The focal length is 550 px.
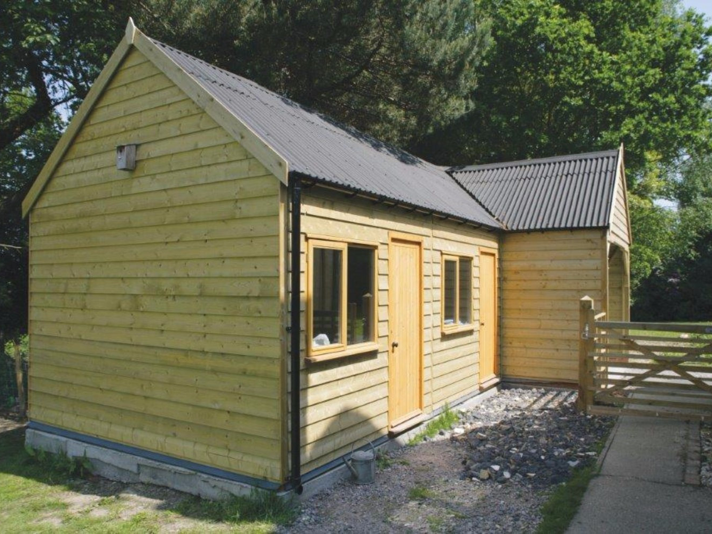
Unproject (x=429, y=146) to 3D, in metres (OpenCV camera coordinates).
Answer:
(3.29, -5.40, 24.29)

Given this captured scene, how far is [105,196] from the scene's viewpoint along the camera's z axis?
733cm

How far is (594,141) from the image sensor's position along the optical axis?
22458 millimetres

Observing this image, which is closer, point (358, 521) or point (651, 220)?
point (358, 521)

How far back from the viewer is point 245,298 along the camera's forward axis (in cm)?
586

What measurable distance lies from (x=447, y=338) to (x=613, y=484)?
364 centimetres

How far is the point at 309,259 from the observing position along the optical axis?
5911 millimetres

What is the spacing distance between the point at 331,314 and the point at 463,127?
1924cm

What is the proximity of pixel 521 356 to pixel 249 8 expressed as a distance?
38.4 ft

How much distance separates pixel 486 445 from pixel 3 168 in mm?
16738

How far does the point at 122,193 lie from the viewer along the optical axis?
712 centimetres

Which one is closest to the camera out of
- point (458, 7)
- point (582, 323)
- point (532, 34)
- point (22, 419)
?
point (582, 323)

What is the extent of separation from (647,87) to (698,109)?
2463 millimetres

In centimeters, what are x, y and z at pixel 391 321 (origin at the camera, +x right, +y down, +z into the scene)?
(48, 75, 743)

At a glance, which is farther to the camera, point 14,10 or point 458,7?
point 458,7

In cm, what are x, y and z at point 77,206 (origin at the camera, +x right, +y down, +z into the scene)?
(-387, -84, 769)

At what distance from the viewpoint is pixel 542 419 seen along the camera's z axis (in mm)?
8763

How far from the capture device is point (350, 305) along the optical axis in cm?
667

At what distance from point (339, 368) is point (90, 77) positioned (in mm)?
12421

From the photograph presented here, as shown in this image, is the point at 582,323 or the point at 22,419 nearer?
the point at 582,323

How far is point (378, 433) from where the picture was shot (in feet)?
23.7

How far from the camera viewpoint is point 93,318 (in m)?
7.38

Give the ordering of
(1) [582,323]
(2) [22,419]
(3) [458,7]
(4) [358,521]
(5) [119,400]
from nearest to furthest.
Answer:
1. (4) [358,521]
2. (5) [119,400]
3. (1) [582,323]
4. (2) [22,419]
5. (3) [458,7]
